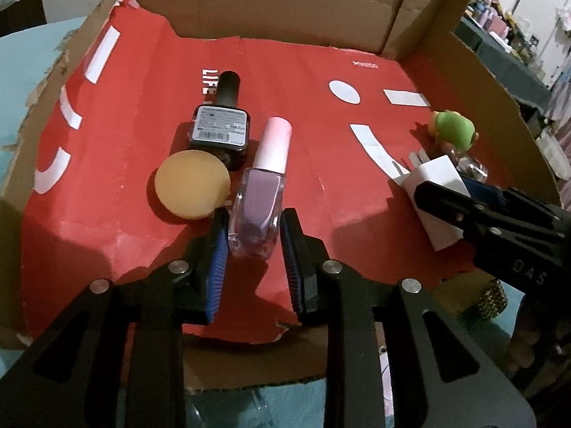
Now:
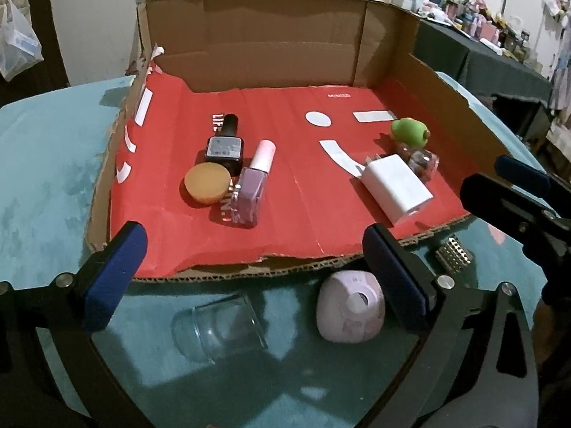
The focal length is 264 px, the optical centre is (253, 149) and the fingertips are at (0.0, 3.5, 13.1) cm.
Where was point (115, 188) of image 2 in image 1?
[33, 202]
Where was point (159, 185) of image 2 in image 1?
[114, 184]
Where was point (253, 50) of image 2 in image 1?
out of view
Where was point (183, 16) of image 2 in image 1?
out of view
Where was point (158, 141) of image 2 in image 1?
[118, 108]
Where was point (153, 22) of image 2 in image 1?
out of view
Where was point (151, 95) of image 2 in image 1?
[118, 36]
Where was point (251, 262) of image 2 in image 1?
[262, 343]
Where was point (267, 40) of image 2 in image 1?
out of view
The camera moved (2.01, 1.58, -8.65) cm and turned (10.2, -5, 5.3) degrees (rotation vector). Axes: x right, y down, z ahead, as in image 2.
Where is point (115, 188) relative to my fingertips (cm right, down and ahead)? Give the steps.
In image 1: (33, 202)
Lens distortion: too large to triangulate
Estimated depth ≈ 15.9 cm
Right of the camera ≈ -9.3 cm
Down from the camera ≈ 2.6 cm
Offset = (right, down, depth) - fingertips = (-9.3, 2.6, 15.9) - (0.0, 3.5, 13.1) = (-9.3, -0.9, 2.8) cm
Between the fingers? no
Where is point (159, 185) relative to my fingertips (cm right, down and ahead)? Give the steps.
In image 1: (114, 184)
Lens distortion: large, but it mostly cancels out here
Without the rotation = (114, 184) rotated by (-10.2, 5, -5.3) degrees = (143, 243)
Parallax in y = 243 - 185 = 58 px
Pixels from centre = 243 - 149 = 94 px
Depth = (focal length × move down - pixels from centre × move ahead) / parallax = (264 × 1.58 - 94 × (-8.65)) / 58 = (417.12 - (-813.1)) / 58 = 1230.22 / 58 = 21.2 cm
Right of the camera ≈ -7.9 cm
Down from the camera ≈ 3.0 cm
Offset = (right, down, depth) - fingertips = (-7.9, 3.0, 21.2) - (0.0, 3.5, 13.1) = (-7.9, -0.5, 8.1) cm
Between the fingers? no
